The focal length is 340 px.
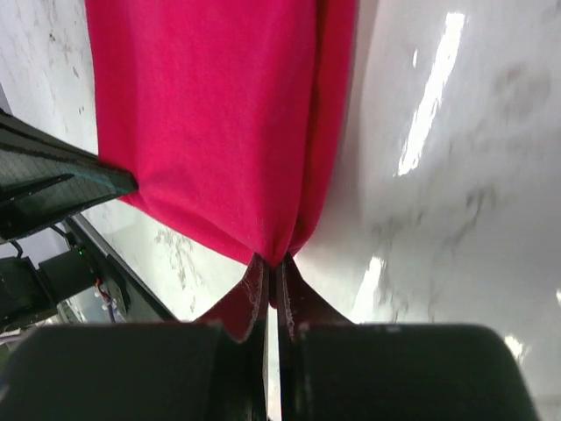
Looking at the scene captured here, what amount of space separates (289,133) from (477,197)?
0.065 m

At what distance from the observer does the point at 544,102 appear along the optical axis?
0.269 feet

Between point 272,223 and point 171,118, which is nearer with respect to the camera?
point 272,223

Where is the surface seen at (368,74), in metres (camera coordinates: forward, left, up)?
(0.111, -0.029, 0.044)

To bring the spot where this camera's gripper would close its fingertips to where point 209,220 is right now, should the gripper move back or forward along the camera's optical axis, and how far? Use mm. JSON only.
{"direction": "forward", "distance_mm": 25}

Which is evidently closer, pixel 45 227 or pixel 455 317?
pixel 455 317

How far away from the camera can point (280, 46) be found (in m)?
0.115

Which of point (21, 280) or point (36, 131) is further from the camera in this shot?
point (21, 280)

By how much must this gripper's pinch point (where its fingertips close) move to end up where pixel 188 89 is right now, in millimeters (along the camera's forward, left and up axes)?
(13, 41, 79)

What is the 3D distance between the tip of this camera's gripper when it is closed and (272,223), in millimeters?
23

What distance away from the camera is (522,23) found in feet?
0.261

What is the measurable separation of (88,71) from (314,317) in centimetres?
28.3

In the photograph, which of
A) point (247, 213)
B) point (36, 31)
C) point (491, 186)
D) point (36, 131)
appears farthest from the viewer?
point (36, 31)

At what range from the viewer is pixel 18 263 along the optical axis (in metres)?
0.440

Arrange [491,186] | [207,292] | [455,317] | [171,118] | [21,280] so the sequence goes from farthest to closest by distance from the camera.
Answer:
1. [21,280]
2. [207,292]
3. [171,118]
4. [455,317]
5. [491,186]

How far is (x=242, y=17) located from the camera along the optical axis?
128 mm

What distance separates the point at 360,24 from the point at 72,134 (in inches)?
14.08

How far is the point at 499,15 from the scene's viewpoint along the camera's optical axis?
3.23 inches

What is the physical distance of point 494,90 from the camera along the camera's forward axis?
8.8 centimetres

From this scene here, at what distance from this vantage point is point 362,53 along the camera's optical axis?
10.9 cm

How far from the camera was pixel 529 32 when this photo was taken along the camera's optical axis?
0.260ft

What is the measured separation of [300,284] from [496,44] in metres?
0.082

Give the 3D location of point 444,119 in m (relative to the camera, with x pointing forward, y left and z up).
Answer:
(0.099, -0.049, 0.027)

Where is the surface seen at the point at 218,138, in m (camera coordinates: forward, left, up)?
(0.157, 0.028, 0.034)

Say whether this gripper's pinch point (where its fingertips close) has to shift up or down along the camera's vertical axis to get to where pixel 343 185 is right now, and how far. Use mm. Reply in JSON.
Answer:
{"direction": "up", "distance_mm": 31}

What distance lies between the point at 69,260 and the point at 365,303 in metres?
0.459

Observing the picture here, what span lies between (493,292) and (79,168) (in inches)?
8.55
